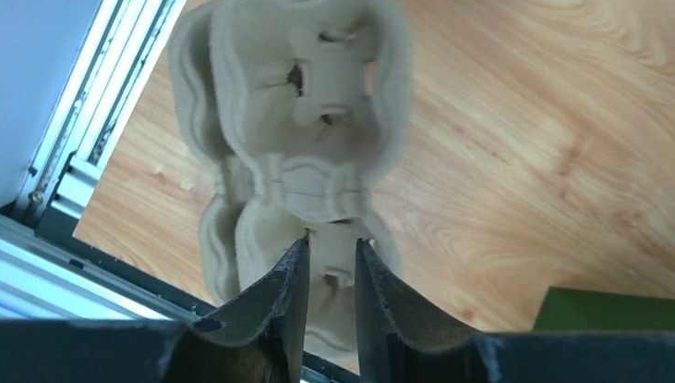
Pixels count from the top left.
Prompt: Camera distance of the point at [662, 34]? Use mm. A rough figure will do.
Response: 308

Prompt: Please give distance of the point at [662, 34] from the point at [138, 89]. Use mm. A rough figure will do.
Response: 413

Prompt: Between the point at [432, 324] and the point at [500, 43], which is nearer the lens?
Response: point at [432, 324]

